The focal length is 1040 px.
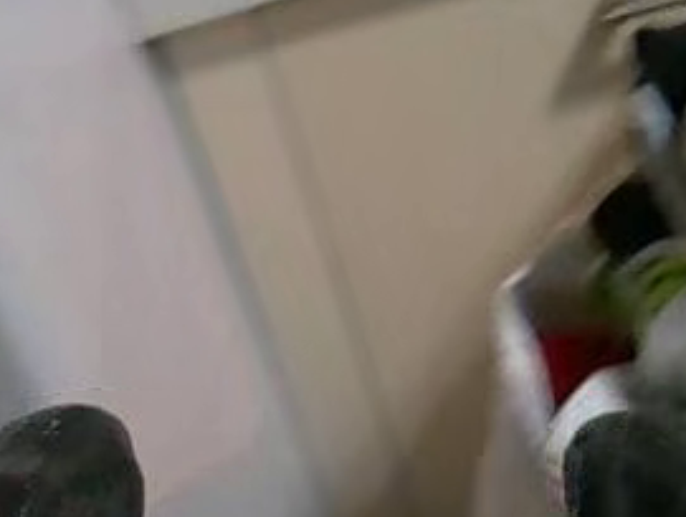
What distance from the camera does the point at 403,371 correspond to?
0.674 meters

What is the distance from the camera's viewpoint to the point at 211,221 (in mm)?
628

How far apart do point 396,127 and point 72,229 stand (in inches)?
8.54

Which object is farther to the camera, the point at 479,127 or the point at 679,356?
the point at 479,127

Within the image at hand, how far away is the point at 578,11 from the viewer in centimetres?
55.3

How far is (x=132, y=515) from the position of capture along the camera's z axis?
10.2 centimetres

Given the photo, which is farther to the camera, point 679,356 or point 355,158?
point 355,158

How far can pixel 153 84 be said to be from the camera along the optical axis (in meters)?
0.589

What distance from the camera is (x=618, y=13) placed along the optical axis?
55.0 centimetres

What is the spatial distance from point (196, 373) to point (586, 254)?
22.9 centimetres

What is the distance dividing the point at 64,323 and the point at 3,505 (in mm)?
368

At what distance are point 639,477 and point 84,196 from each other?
409 millimetres

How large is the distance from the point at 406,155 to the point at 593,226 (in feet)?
0.620

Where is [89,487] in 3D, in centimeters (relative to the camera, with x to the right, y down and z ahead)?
(-2.2, 2.0, 8.5)

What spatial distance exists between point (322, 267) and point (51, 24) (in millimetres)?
236

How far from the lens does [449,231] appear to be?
0.623m

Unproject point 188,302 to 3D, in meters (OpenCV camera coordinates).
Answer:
(-0.087, 0.026, 0.571)

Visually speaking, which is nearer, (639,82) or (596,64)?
(639,82)

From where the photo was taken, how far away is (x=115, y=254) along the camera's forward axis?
48.9 centimetres

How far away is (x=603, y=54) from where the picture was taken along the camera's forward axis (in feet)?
1.842

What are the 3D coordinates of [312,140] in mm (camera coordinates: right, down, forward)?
(-19, -66, 606)
